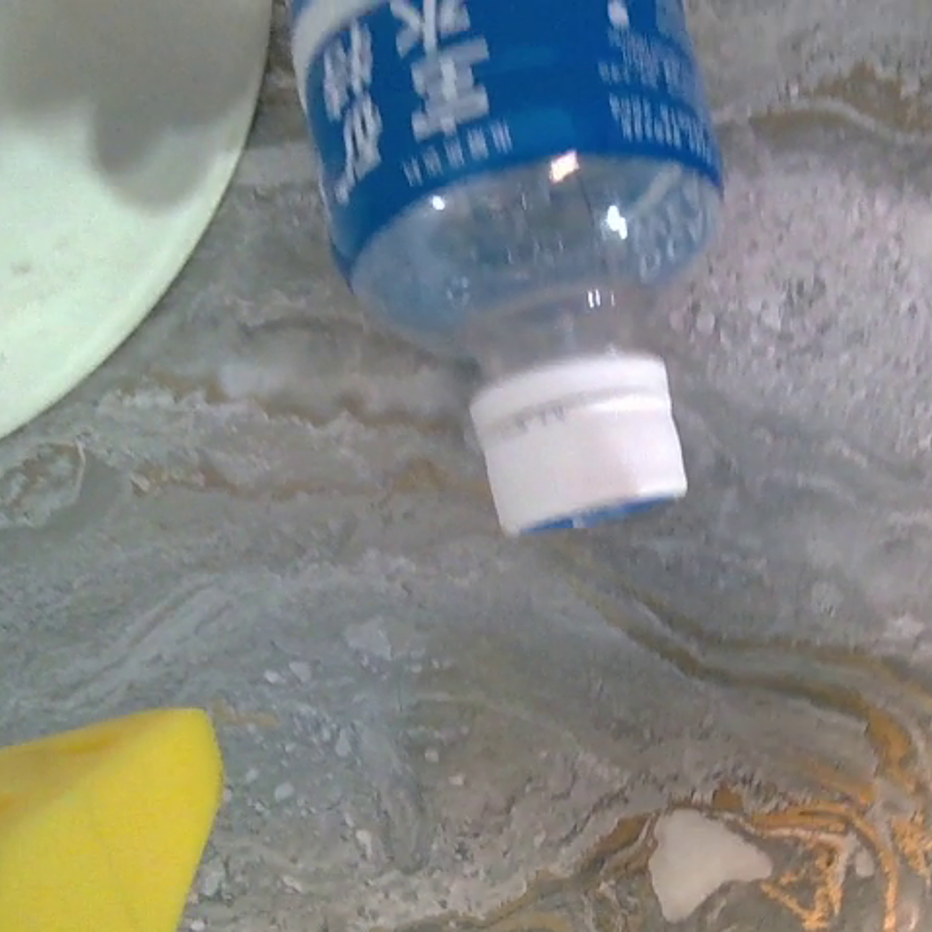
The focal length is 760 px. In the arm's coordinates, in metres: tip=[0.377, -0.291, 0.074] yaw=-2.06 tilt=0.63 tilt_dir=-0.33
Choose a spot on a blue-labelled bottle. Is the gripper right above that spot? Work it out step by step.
Blue-labelled bottle: pixel (517, 185)
Going straight down, the gripper lands at: (619, 699)
Offset right in the picture ≈ -0.008 m
Offset up in the picture ≈ 0.072 m
Picture right, in the arm's axes = (cos(yaw), sin(yaw)) = (cos(-2.06), sin(-2.06)) = (-0.470, -0.883)
Picture up, in the arm's axes = (-sin(yaw), cos(yaw)) = (0.883, -0.470)
Move = offset right · picture right + offset up · picture up = -0.008 · (-0.470, -0.883) + 0.072 · (0.883, -0.470) = (0.067, -0.027) m
New position = tip + move = (0.377, -0.291) + (0.067, -0.027) = (0.444, -0.318) m
Length of the move = √(0.067² + (-0.027)²) = 0.072 m
Lined up (within 0.02 m)? 0.072 ≥ 0.02, so no
